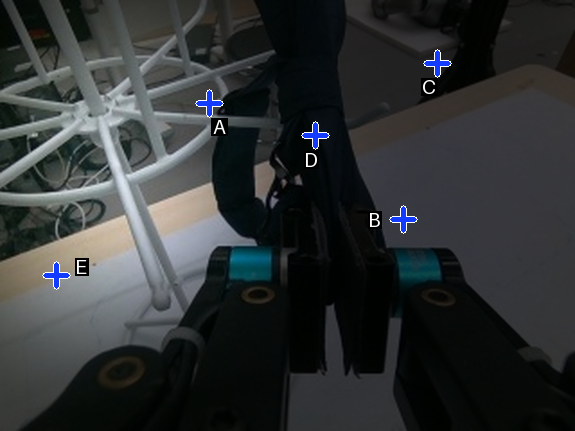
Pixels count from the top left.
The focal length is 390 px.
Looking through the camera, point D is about 4.1 inches away.
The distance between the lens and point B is 14.8 inches.
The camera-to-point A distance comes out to 71.6 inches.
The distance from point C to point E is 81.9 inches.
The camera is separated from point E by 14.4 inches.
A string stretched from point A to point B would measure 63.3 inches.
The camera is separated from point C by 78.5 inches.
